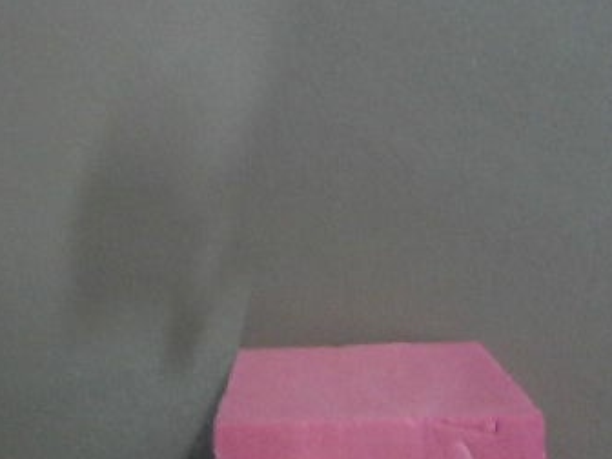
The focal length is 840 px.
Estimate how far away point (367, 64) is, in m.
0.220
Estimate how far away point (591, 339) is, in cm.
21.5
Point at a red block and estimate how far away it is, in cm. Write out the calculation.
Position in the image: (383, 447)
Endpoints: (214, 445), (545, 445)
Span in the image = 545 - 214 = 331 px
Actual span ~ 6.1 cm
Depth = focal length * actual span / span in the image = 840 * 6.1 / 331 = 15.5 cm
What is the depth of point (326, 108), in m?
0.220
